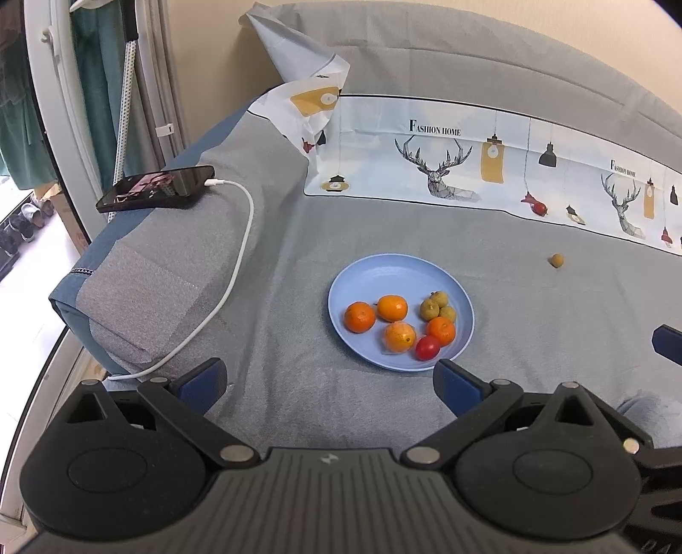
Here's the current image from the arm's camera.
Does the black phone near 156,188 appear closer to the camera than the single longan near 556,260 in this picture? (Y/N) Y
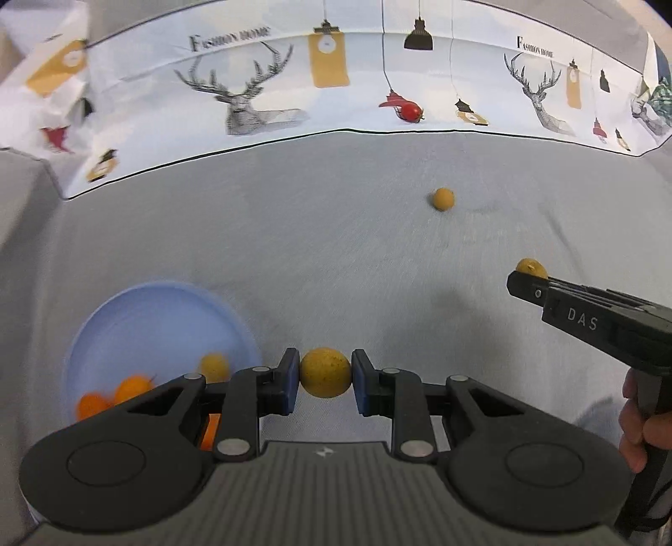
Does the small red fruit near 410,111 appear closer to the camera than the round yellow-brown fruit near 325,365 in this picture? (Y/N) N
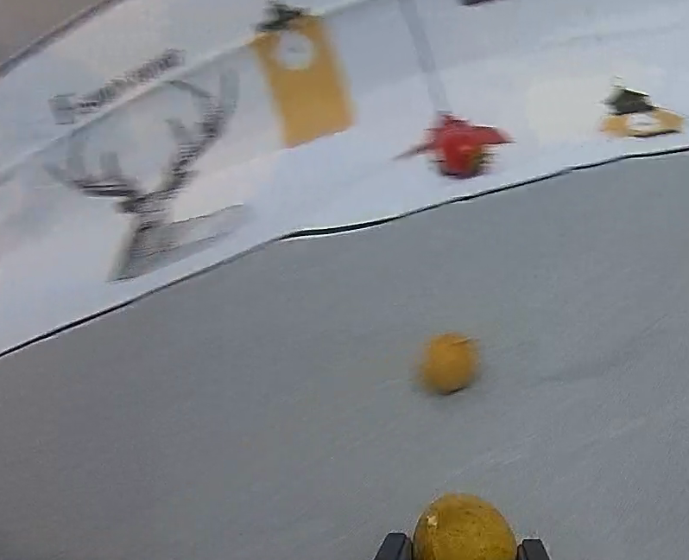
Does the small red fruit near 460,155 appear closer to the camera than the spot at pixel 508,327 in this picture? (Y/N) N
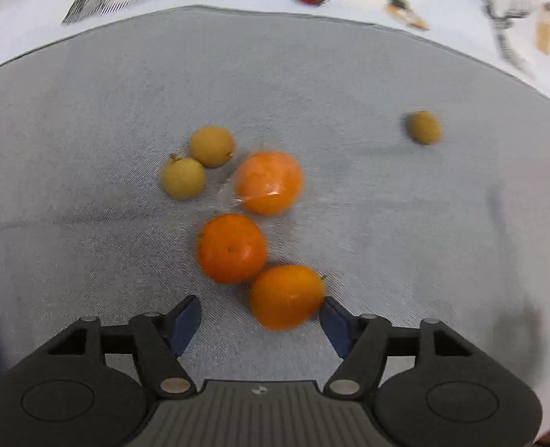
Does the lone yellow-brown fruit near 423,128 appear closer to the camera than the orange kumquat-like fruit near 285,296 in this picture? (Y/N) N
